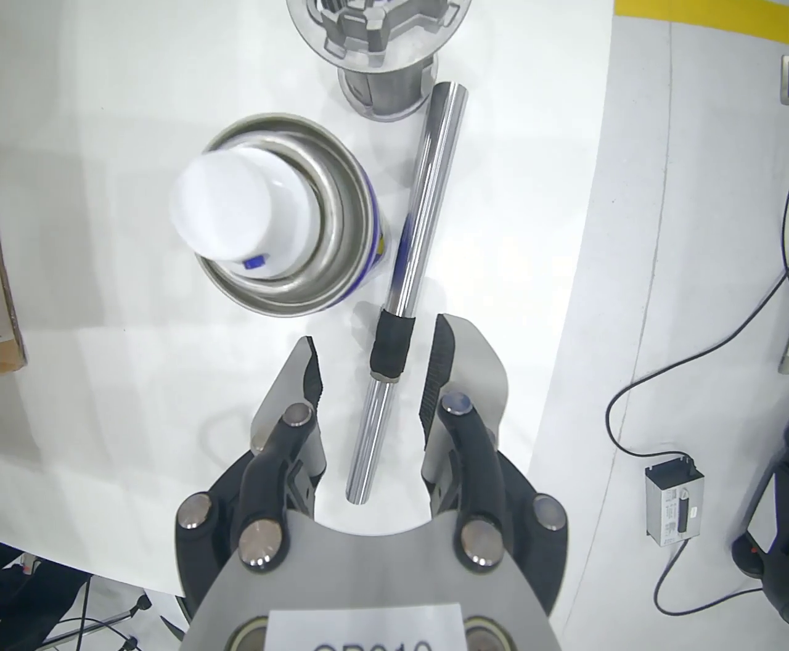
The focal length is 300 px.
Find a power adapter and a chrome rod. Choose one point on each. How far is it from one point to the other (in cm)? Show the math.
Power adapter: pixel (672, 504), depth ~ 72.7 cm
Chrome rod: pixel (420, 203), depth ~ 13.6 cm
Gap in the image plane ~ 90.7 cm
Depth gap = 72.7 - 13.6 = 59.1 cm
Straight-line distance = sqrt(gap in the image plane**2 + depth gap**2) = sqrt(90.7**2 + 59.1**2) = 108.3 cm
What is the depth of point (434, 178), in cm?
13.2
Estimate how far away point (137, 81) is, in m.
0.146
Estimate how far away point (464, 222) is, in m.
0.152
